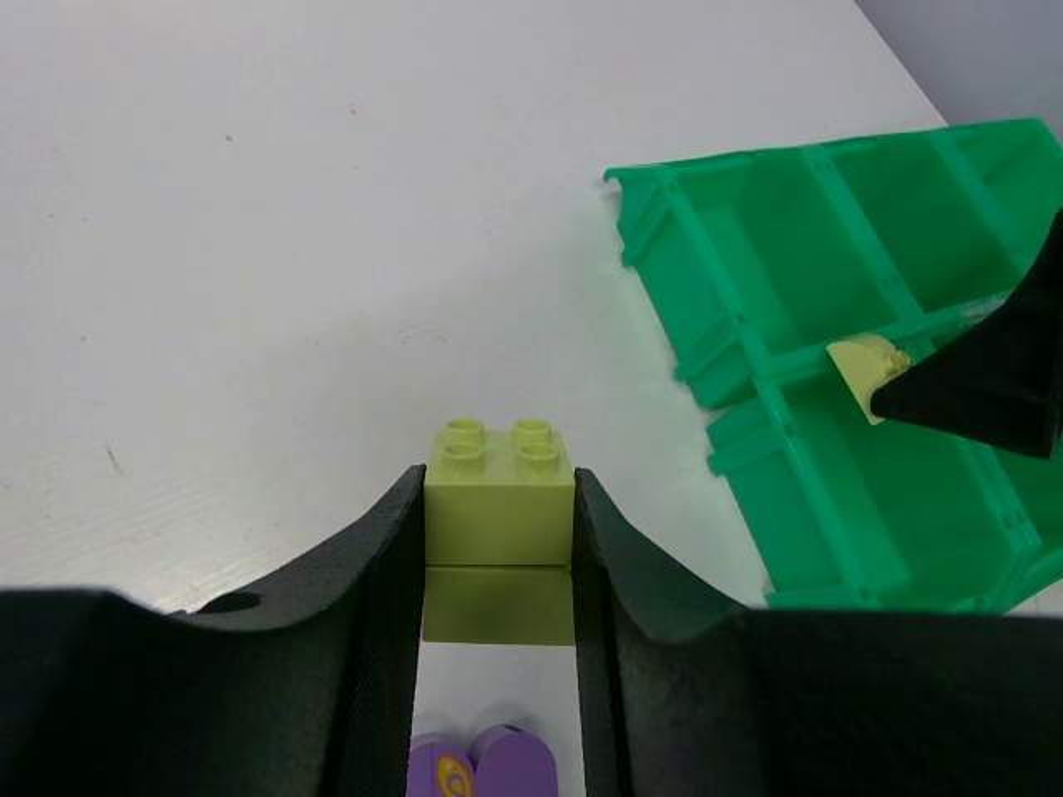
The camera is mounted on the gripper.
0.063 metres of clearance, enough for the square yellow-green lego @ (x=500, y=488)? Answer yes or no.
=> yes
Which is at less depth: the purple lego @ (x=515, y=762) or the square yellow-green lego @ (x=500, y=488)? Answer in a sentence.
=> For the purple lego @ (x=515, y=762) versus the square yellow-green lego @ (x=500, y=488), closer to the camera is the square yellow-green lego.
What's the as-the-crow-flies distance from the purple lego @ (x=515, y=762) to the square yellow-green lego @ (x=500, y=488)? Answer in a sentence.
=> The straight-line distance between the purple lego @ (x=515, y=762) and the square yellow-green lego @ (x=500, y=488) is 21.8 centimetres.
